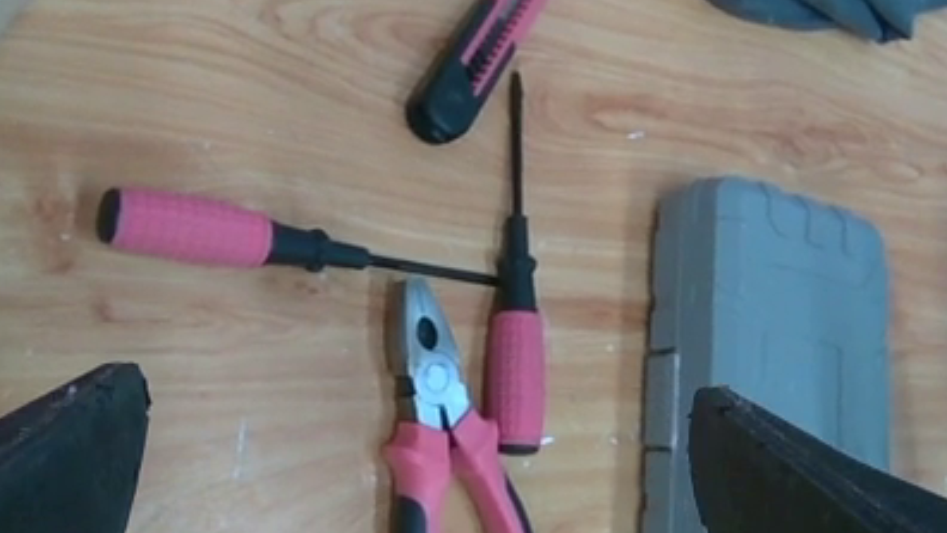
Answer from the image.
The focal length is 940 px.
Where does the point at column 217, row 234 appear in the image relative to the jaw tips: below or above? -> Above
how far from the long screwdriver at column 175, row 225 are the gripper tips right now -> 173 millimetres
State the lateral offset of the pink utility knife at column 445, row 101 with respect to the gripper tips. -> Right 8 millimetres
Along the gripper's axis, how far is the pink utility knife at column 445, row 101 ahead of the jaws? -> 206 millimetres
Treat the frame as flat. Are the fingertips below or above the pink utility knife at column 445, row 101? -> Below
